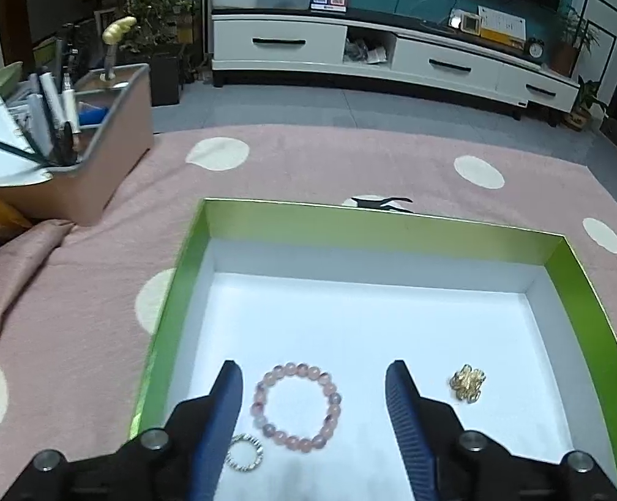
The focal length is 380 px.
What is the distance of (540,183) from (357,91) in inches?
57.80

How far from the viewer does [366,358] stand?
24.4 centimetres

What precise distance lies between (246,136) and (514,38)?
210.3 centimetres

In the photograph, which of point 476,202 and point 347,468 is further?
point 476,202

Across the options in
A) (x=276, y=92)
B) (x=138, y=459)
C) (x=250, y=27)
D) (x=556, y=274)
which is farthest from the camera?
(x=276, y=92)

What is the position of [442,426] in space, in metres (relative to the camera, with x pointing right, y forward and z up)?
(0.033, 0.080, -0.042)

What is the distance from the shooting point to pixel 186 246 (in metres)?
0.205

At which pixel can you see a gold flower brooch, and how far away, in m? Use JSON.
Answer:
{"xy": [467, 382], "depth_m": 0.225}

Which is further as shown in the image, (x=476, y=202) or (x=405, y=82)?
(x=405, y=82)

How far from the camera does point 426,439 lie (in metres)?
0.076

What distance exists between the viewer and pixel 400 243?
0.847 feet

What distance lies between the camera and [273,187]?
14.68 inches

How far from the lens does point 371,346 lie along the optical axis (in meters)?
0.250

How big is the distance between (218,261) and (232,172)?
0.468 ft

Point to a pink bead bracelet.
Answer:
(297, 407)

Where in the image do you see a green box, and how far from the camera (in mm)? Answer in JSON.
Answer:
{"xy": [172, 308], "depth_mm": 184}

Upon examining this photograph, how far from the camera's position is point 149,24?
142.6 centimetres

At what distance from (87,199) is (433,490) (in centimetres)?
34.0

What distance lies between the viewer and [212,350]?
0.237 metres

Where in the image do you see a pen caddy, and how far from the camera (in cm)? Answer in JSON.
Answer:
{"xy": [92, 155], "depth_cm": 28.8}

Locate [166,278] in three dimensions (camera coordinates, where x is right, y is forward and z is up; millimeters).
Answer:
(-111, 279, -21)

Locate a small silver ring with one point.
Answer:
(245, 452)
